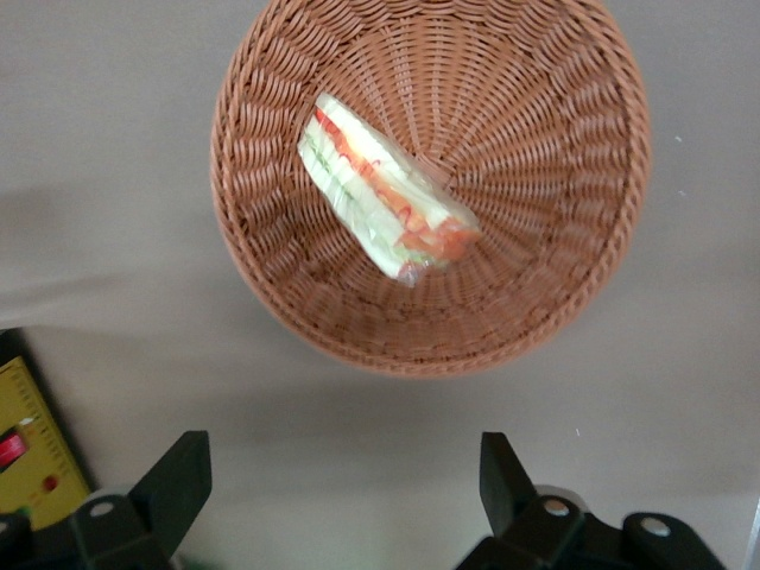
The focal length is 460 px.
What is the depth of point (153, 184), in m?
0.364
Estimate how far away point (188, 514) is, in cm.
13.2
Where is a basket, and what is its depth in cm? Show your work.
Pixel: (515, 95)
Endpoints: (214, 188), (644, 188)
Size in the image = 644 - 214 = 430 px
Actual size ≈ 28.8 cm
Distance from the camera = focal length * actual size / size in the image = 460 * 28.8 / 430 = 30.8 cm
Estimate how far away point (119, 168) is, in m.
0.359
